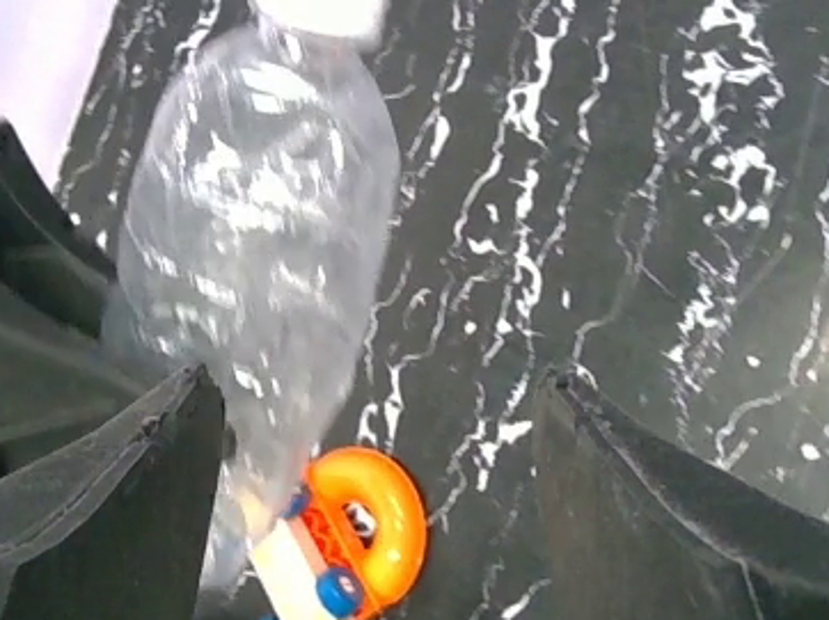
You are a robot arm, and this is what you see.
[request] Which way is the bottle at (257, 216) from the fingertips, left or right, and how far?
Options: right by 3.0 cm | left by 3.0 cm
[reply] left by 3.0 cm
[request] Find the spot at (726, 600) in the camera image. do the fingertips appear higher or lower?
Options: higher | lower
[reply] higher
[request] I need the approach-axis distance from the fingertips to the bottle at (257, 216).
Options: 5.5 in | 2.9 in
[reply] 2.9 in
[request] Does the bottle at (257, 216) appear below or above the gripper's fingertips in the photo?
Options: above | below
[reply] above
